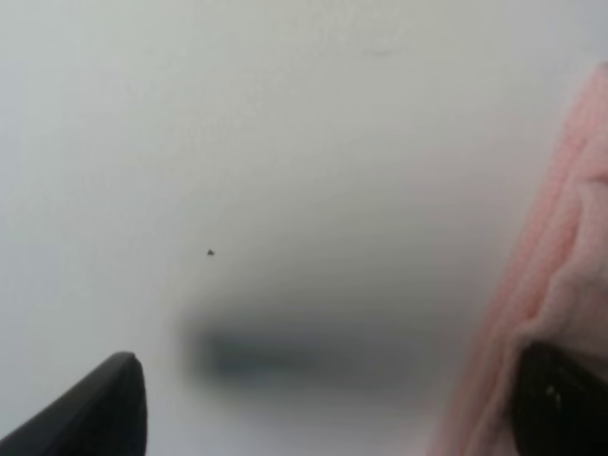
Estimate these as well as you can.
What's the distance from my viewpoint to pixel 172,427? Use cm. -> 14.8
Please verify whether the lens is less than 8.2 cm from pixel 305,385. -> nope
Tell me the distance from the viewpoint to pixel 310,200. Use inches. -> 4.7
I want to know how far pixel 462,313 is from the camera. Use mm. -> 128
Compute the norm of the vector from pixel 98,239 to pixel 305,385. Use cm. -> 5.9
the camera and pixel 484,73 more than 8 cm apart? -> yep
